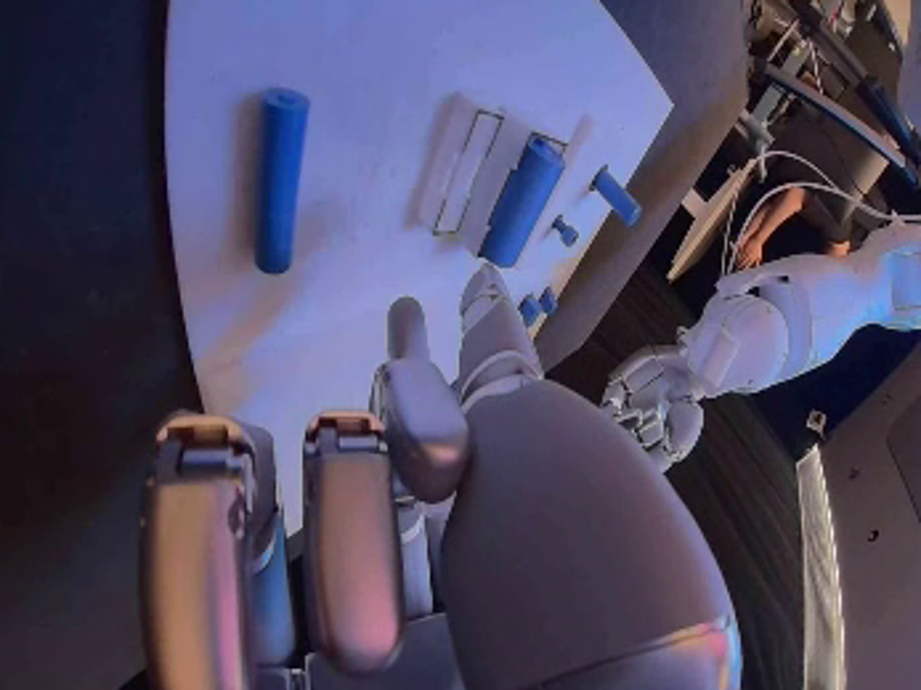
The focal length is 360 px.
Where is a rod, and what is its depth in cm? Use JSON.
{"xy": [282, 173], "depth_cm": 8.9}
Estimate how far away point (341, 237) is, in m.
0.144
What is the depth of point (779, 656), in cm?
126.3
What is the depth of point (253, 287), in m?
0.125
